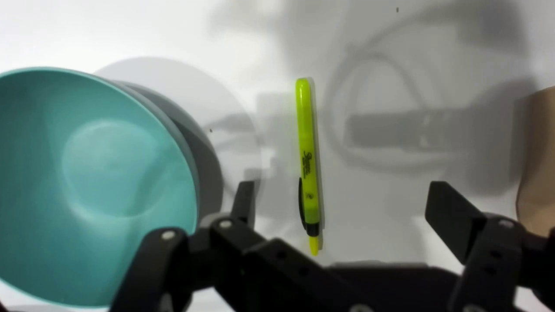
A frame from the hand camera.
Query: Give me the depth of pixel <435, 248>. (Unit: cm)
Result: About 31.5 centimetres.
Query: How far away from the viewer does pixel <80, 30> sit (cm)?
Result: About 25.2 centimetres.
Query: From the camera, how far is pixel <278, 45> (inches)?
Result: About 10.1 inches.
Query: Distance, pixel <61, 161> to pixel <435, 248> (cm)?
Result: About 35.5 centimetres.
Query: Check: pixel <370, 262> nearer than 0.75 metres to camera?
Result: Yes.
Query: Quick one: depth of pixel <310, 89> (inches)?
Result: About 10.5 inches.
